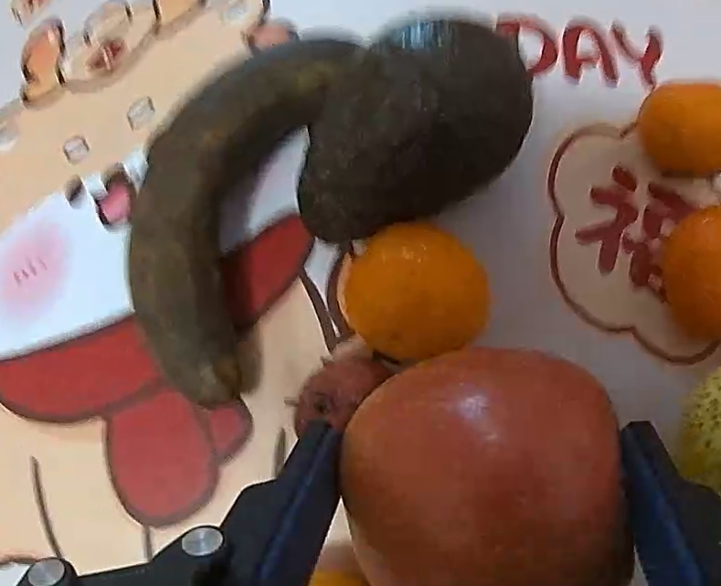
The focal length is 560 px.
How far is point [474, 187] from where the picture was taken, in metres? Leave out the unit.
0.163

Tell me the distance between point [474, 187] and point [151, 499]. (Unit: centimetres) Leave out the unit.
14.7

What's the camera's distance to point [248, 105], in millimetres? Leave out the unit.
171

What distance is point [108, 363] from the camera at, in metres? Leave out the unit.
0.186

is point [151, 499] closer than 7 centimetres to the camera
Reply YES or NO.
NO

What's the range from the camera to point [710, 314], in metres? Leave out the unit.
0.145

